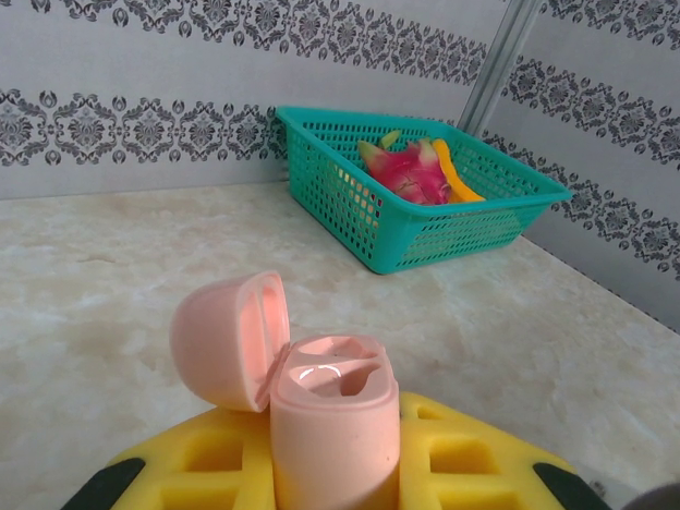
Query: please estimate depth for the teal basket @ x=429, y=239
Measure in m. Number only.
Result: 0.460
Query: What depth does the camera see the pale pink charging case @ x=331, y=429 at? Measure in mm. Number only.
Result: 59
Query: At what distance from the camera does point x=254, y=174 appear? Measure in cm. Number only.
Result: 57.3
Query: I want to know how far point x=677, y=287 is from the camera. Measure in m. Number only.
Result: 0.621
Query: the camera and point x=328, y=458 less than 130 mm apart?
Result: Yes.
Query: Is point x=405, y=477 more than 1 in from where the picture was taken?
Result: Yes.
